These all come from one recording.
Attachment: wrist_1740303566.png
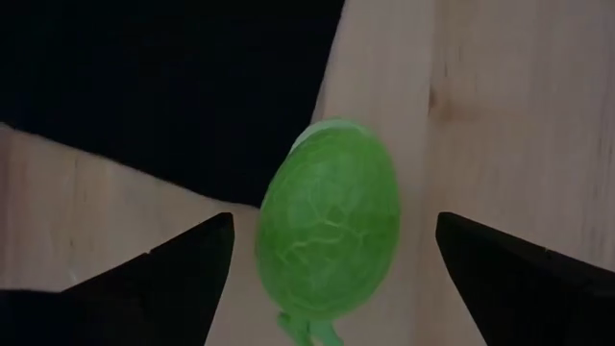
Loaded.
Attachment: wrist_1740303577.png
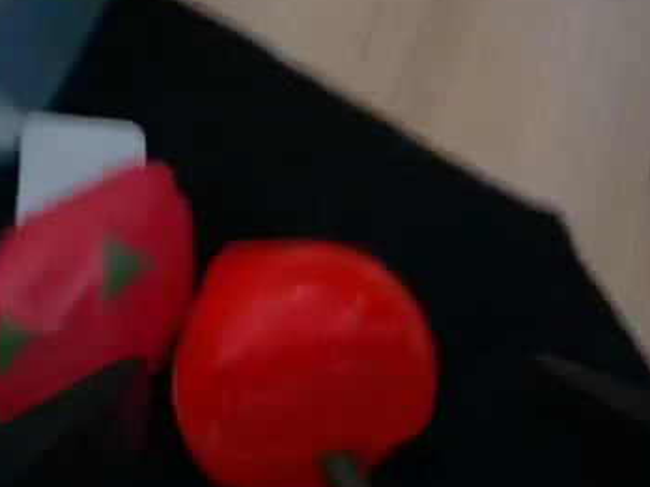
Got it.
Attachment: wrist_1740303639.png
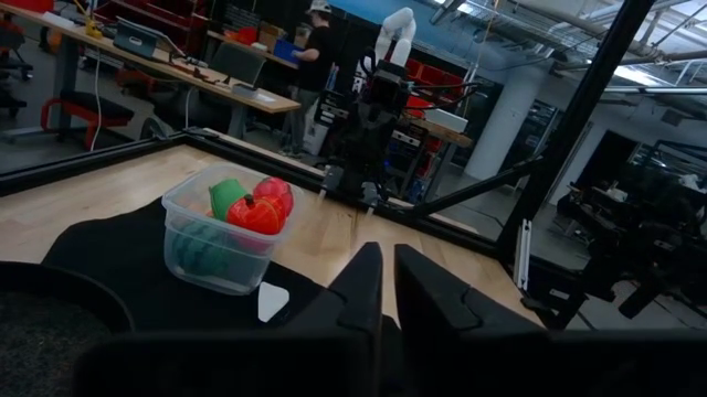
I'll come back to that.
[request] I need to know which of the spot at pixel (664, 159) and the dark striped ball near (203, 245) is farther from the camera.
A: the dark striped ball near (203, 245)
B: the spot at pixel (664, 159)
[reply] B
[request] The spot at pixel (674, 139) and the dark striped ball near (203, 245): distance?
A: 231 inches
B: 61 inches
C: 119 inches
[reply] A
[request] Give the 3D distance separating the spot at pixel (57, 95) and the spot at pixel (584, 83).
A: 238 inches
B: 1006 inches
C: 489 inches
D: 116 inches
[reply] D
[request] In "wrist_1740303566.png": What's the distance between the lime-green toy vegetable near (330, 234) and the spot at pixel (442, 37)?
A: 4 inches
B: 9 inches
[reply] A
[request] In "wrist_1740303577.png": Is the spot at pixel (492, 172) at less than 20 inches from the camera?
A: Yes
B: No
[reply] A
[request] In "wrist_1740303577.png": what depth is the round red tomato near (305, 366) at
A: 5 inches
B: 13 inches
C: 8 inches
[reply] A
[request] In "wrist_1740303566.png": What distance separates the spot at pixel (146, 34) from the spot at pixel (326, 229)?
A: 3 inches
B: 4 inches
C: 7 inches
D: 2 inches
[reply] B
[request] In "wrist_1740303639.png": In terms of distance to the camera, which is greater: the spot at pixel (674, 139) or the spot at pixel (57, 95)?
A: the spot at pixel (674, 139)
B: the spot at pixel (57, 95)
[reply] A
